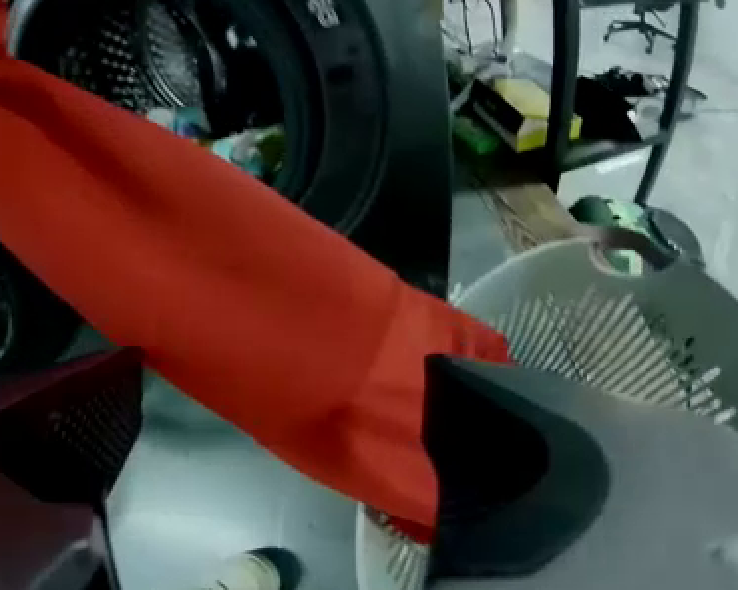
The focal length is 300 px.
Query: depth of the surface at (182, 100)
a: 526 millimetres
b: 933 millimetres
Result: a: 526 millimetres
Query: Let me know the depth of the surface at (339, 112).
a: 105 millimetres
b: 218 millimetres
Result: b: 218 millimetres
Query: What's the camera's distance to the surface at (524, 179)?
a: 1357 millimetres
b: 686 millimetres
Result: b: 686 millimetres
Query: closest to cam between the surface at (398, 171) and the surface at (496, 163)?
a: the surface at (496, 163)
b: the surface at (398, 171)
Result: b: the surface at (398, 171)
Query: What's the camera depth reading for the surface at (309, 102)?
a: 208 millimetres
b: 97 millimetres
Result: a: 208 millimetres
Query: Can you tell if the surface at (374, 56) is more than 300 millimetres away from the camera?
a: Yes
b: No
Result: b: No
